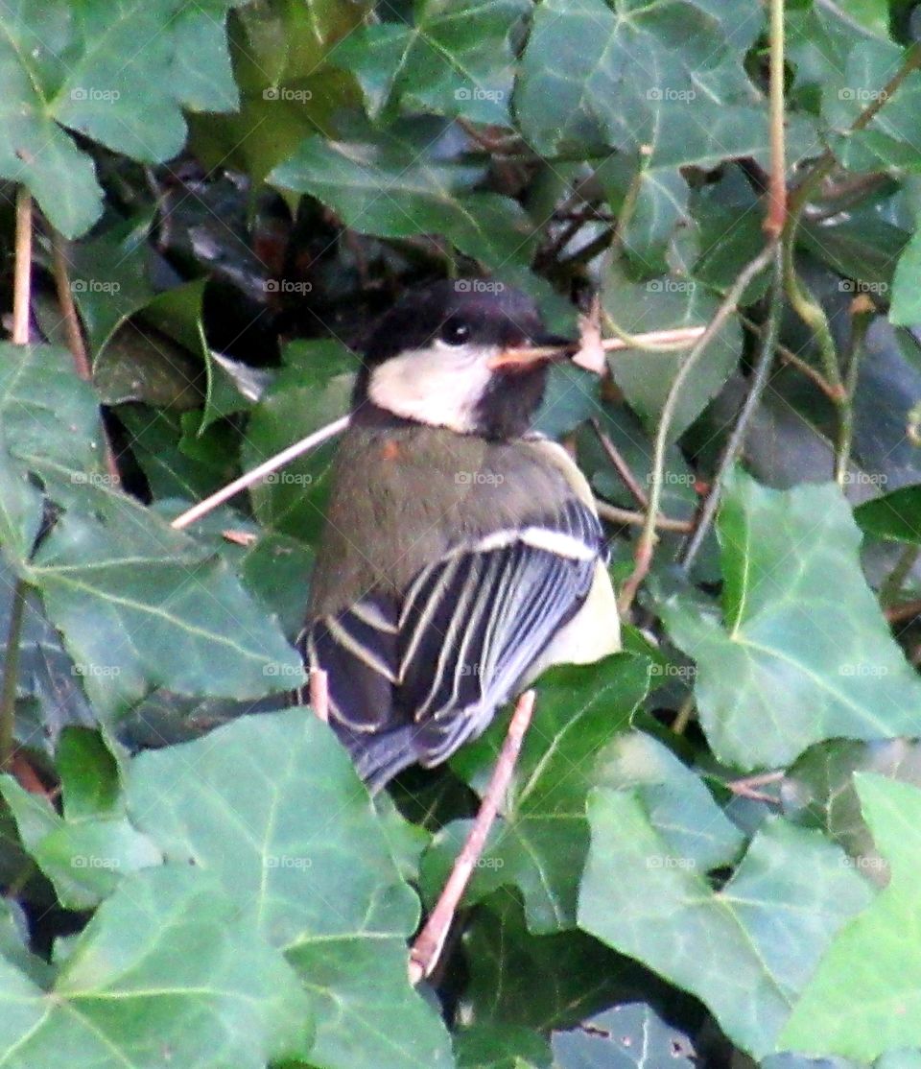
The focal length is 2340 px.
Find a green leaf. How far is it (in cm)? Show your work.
Location: (724, 922)
Endpoints: (588, 863), (820, 953)
Apparent span = √((820 - 588)² + (953 - 863)²) = 249 px
True span ≈ 3.4 cm
Depth = focal length · true span / apparent span = 2340 · 3.4 / 249 = 32.0 cm
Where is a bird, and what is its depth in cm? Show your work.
Location: (451, 532)
Endpoints: (425, 767), (481, 283)
Apparent span = √((481 - 425)² + (767 - 283)²) = 487 px
True span ≈ 8.4 cm
Depth = focal length · true span / apparent span = 2340 · 8.4 / 487 = 40.4 cm
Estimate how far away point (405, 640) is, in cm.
38.6
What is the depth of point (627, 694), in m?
0.347
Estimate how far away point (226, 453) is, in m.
0.404
